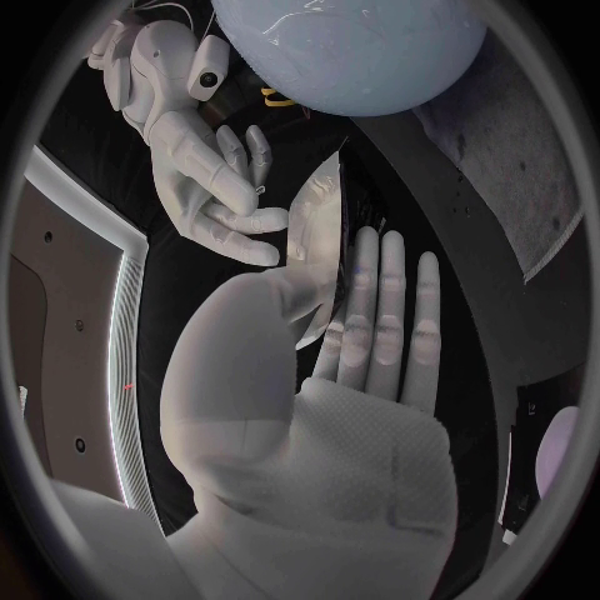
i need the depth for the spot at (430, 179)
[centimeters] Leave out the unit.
17.7
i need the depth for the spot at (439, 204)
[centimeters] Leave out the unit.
17.8
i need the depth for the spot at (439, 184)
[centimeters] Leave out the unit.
16.5
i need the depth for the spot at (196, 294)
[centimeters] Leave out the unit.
75.2
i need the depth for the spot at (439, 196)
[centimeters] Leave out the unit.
17.3
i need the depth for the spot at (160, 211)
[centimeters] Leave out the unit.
99.6
